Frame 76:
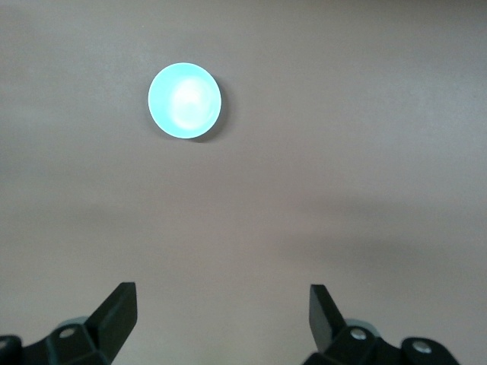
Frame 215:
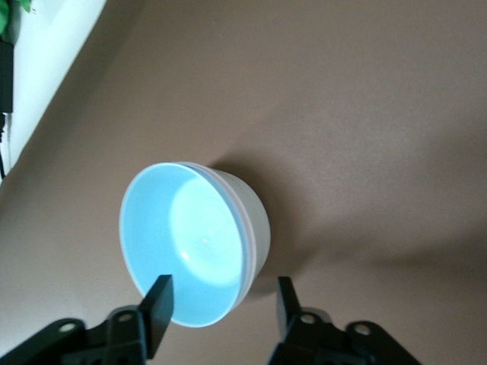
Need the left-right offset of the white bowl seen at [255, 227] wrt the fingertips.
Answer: 1.9 centimetres right
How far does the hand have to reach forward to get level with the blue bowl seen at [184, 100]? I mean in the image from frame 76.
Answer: roughly 37.8 centimetres
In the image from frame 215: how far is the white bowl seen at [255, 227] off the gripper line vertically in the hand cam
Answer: 2.2 centimetres up
